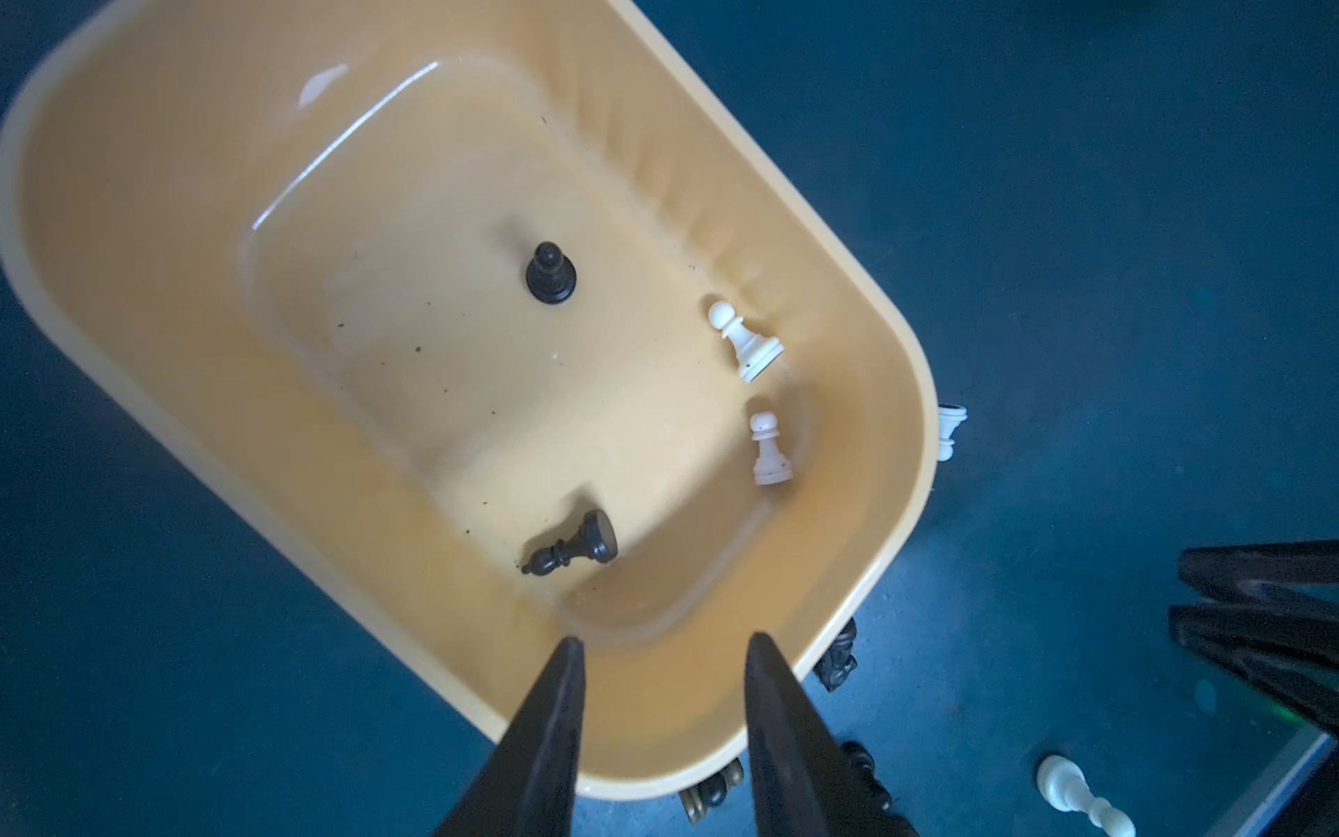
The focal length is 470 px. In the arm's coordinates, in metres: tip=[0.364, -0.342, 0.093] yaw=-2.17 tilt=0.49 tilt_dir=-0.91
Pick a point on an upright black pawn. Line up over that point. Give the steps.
Upright black pawn: at (550, 274)
Where the gripper would land: (626, 543)
Error right in the image ≈ -0.029 m
Error up in the image ≈ 0.095 m
Image right, in the arm's axes = (cos(yaw), sin(yaw)) = (cos(-2.17), sin(-2.17)) = (-0.564, -0.826)
Image up, in the arm's axes = (-sin(yaw), cos(yaw)) = (0.826, -0.564)
Move = error right × image right + error up × image up = -0.029 × (-0.564, -0.826) + 0.095 × (0.826, -0.564) = (0.095, -0.030) m
New position = tip + move = (0.364, -0.342) + (0.095, -0.030) = (0.459, -0.372) m
Length of the move = √(0.095² + (-0.030)²) = 0.100 m
Lined up to begin with (within 0.02 m)? 0.100 ≥ 0.02, so no
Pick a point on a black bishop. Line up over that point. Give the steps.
Black bishop: at (572, 547)
Where the gripper would land: (626, 543)
Error right in the image ≈ -0.021 m
Error up in the image ≈ 0.000 m
Image right, in the arm's axes = (cos(yaw), sin(yaw)) = (cos(-2.17), sin(-2.17)) = (-0.564, -0.826)
Image up, in the arm's axes = (-sin(yaw), cos(yaw)) = (0.826, -0.564)
Move = error right × image right + error up × image up = -0.021 × (-0.564, -0.826) + 0.000 × (0.826, -0.564) = (0.012, 0.017) m
New position = tip + move = (0.364, -0.342) + (0.012, 0.017) = (0.376, -0.325) m
Length of the move = √(0.012² + 0.017²) = 0.021 m
Lined up to begin with (within 0.02 m)? 0.021 ≥ 0.02, so no
